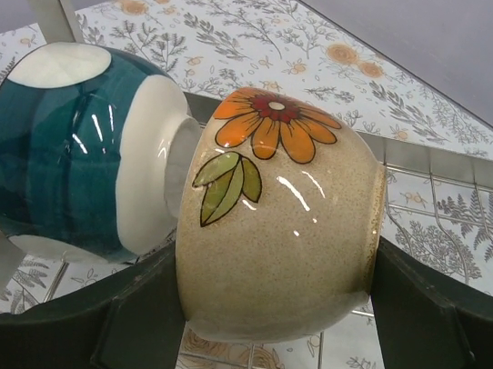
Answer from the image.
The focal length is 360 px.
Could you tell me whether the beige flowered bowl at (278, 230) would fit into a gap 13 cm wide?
Yes.
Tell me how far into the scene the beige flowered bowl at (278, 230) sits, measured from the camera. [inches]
4.5 in.
